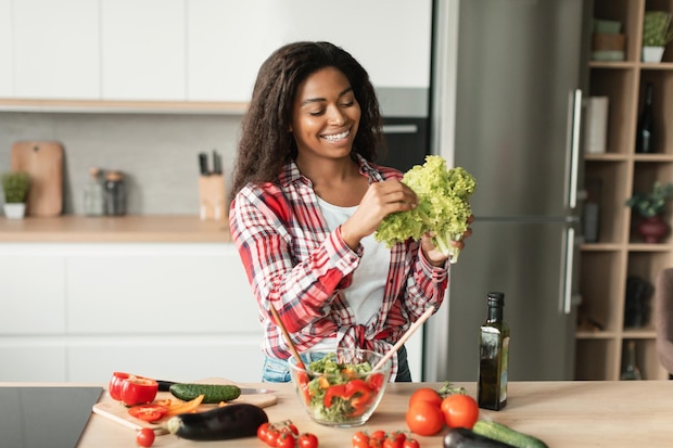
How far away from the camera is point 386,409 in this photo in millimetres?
1473

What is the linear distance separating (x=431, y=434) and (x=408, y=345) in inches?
75.4

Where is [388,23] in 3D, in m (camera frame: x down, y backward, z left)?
(-0.82, -3.25, -0.21)

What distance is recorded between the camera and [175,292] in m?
3.16

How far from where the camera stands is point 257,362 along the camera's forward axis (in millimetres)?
3191

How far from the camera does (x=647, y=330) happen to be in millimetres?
3574

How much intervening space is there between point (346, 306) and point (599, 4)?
2.50 meters

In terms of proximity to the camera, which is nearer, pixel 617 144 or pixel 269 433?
pixel 269 433

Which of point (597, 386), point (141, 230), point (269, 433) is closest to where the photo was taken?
point (269, 433)

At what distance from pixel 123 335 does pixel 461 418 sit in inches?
83.7

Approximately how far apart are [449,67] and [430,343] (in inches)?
44.2

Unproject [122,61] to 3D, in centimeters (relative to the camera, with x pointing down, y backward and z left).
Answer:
(-68, -331, 89)

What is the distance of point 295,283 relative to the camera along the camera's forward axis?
61.2 inches

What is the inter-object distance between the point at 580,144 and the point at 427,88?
656mm

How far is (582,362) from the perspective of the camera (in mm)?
3750

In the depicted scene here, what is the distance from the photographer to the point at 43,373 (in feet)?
10.3

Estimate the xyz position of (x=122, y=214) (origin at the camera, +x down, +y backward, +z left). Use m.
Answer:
(-0.05, -3.75, 1.01)

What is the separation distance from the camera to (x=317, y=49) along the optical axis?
70.9 inches

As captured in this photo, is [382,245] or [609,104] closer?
[382,245]

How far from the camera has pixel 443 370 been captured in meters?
3.22

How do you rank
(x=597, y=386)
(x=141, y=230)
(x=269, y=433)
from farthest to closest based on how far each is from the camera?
1. (x=141, y=230)
2. (x=597, y=386)
3. (x=269, y=433)

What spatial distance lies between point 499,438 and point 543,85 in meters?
2.19

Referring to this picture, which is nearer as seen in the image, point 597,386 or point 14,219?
point 597,386
